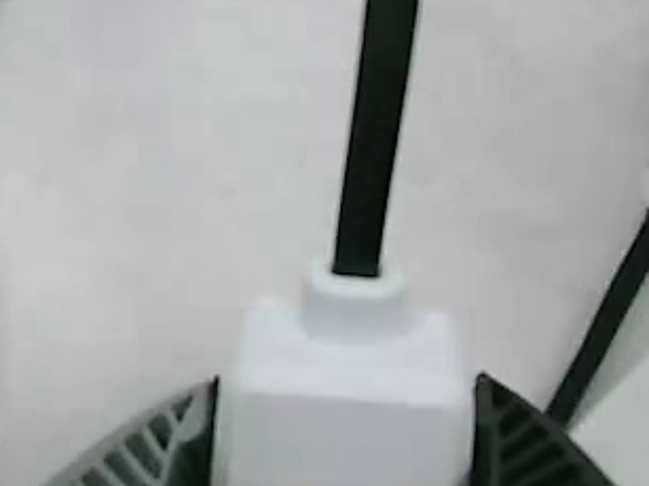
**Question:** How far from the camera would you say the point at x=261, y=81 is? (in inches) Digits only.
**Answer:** 7.0

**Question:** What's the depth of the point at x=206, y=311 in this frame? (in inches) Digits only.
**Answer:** 7.2

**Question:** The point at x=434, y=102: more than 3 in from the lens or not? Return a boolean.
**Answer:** True

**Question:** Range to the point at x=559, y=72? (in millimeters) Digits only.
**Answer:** 167

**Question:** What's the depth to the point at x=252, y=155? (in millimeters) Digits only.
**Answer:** 179

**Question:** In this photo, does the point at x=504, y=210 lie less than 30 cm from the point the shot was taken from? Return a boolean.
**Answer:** True

